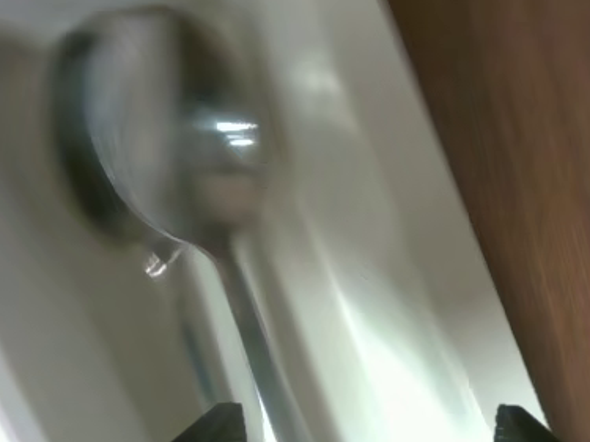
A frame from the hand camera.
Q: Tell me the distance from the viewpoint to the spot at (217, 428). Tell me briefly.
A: 3.2 inches, roughly.
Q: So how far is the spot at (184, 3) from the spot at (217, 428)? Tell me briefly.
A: Roughly 5.4 inches.
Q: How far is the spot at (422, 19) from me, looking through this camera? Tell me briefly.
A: Its depth is about 8.1 inches.
